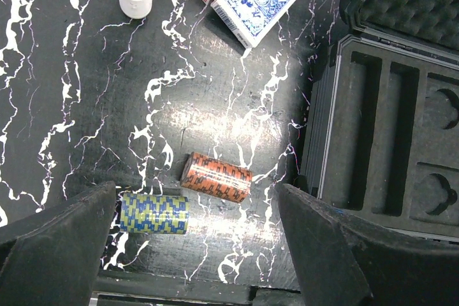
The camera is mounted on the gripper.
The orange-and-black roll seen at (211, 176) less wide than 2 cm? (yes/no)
no
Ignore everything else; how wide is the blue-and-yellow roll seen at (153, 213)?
3.6 cm wide.
